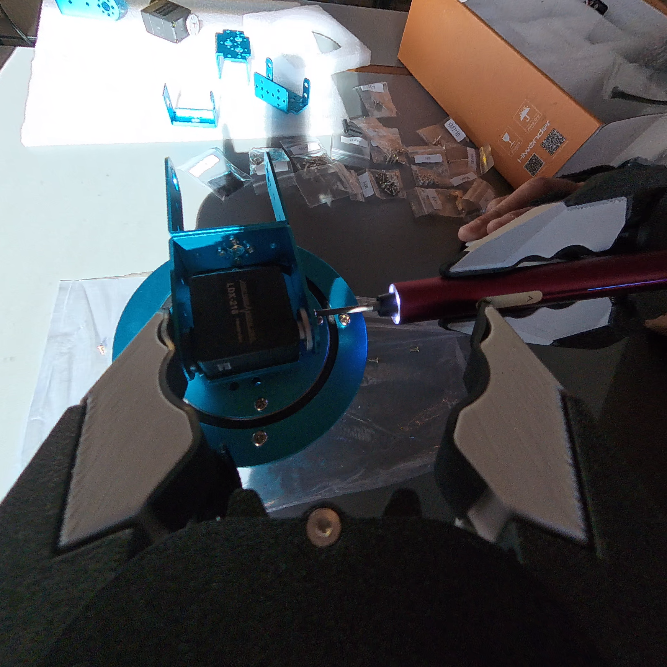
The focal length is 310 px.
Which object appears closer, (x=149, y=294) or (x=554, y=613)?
(x=554, y=613)

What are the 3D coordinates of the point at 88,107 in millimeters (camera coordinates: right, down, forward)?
(-240, -222, 293)

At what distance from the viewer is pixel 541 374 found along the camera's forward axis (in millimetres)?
91

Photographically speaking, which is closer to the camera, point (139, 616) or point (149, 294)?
point (139, 616)

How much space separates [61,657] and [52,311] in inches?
9.71

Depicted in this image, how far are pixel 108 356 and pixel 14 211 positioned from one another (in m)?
0.155

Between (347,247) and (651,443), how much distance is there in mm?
286

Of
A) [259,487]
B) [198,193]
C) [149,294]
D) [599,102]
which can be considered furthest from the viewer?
[599,102]

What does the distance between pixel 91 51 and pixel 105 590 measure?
0.499 metres

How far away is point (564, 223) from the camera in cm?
14.8

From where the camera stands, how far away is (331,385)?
0.146 m

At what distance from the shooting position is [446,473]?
2.92 inches

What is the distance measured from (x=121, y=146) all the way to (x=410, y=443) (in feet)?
1.189

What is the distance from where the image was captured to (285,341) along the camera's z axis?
0.126 meters

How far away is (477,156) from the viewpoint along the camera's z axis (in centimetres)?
35.1

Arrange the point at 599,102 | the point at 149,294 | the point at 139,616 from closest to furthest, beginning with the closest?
the point at 139,616 → the point at 149,294 → the point at 599,102

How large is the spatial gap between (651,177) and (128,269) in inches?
13.00

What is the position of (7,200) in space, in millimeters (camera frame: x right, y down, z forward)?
(-263, -107, 242)

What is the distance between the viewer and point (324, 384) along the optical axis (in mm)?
145

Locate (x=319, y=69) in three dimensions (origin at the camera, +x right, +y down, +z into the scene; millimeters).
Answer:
(-18, -312, 359)

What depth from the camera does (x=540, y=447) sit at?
7.0 cm

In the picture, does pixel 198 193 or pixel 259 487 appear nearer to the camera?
pixel 259 487

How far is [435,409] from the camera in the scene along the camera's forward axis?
0.749ft
